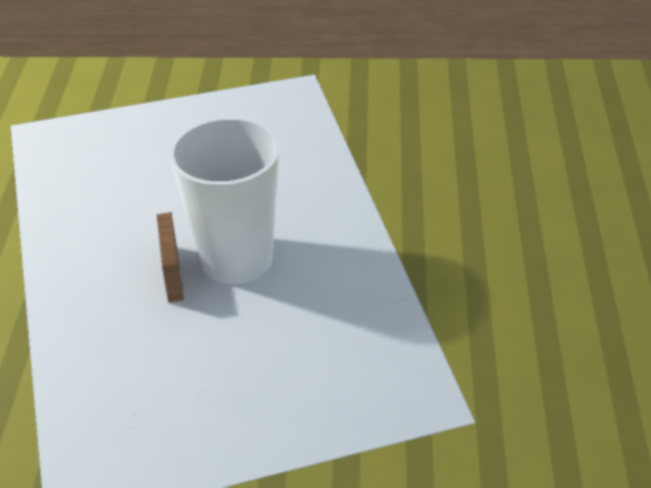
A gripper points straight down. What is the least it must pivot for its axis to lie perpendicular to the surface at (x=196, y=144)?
84°.
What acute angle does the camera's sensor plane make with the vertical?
43°.
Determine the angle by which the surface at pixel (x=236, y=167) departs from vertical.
6°.
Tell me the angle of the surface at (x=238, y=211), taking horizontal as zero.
84°.
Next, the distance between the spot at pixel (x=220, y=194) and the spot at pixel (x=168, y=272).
8cm.
